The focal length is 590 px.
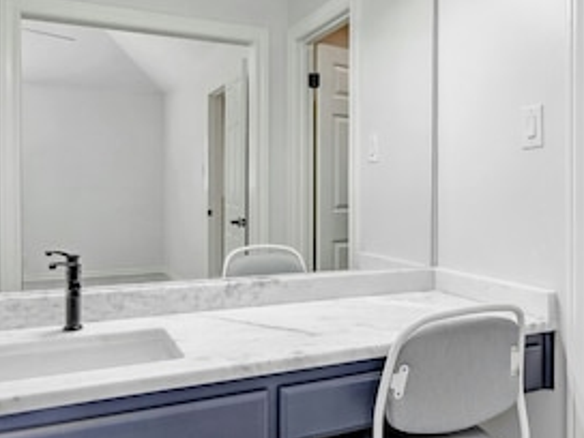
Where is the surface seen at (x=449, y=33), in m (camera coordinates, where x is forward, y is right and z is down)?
(2.04, 0.57, -0.66)

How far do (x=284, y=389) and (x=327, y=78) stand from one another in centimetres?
117

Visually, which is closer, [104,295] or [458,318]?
[458,318]

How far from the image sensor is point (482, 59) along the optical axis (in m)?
1.88

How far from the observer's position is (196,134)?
1.88m

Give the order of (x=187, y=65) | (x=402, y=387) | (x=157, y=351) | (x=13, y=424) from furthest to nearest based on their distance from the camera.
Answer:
(x=187, y=65), (x=157, y=351), (x=402, y=387), (x=13, y=424)

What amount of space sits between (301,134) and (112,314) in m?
0.85

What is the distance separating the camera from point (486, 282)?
1860 mm

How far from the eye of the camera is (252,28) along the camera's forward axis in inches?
76.6

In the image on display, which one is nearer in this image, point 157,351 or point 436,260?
point 157,351

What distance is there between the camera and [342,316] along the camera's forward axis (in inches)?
68.8

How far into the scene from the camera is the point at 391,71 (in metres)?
2.13

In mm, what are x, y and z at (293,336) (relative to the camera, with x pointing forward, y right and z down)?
(1538, 9, 298)

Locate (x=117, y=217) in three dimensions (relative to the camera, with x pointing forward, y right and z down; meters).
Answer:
(1.78, -0.50, -0.01)

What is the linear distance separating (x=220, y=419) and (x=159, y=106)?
0.97 metres

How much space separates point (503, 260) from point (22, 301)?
1391 mm

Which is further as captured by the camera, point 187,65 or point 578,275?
point 187,65

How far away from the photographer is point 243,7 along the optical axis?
1.93 metres

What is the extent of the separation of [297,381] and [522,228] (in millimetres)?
844

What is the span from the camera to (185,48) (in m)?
1.86

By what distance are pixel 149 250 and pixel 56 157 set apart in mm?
364

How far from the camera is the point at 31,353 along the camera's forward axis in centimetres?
152

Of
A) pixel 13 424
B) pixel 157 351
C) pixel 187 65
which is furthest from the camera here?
pixel 187 65
